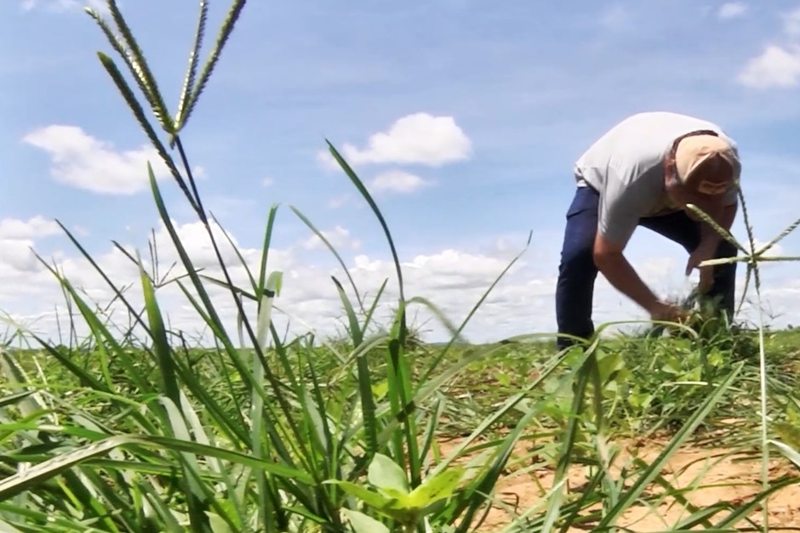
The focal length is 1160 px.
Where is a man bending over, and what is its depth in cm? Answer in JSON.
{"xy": [653, 202], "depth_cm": 456.1}
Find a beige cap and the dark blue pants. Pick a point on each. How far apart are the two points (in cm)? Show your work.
Beige cap: pixel (698, 157), depth ≈ 427.5 cm
Dark blue pants: pixel (587, 270), depth ≈ 488.8 cm
Difference in the image plane ≈ 55.9 cm
Depth difference = 488.8 - 427.5 = 61.3 cm
Straight-line distance = √(difference in the image plane² + depth difference²) = √(55.9² + 61.3²) = 83.0 cm
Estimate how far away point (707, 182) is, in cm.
428.8
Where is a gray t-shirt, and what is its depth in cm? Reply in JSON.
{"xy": [637, 168], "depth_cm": 444.7}
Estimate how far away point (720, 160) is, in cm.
428.9
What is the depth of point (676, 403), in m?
3.032
